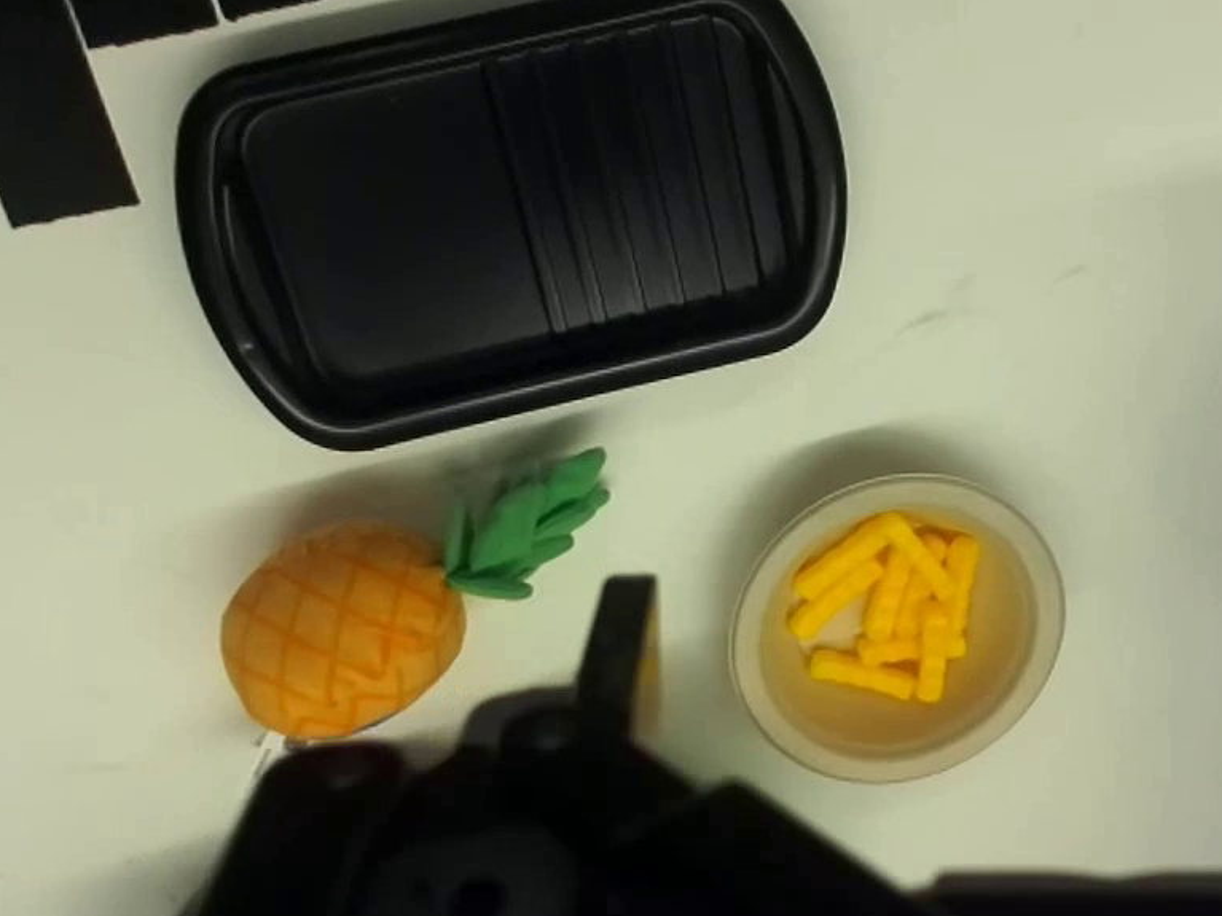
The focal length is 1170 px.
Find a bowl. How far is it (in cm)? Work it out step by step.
Position in the image: (865, 736)
Edges: (778, 747), (1015, 510)
Size in the image = √((1015 - 778)² + (747 - 510)²) = 335 px
Actual size ≈ 16.1 cm
Distance = focal length × actual size / size in the image = 1170 × 16.1 / 335 = 56.2 cm
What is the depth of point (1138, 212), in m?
0.517
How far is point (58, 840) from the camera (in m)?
0.556
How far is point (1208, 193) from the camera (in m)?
0.518
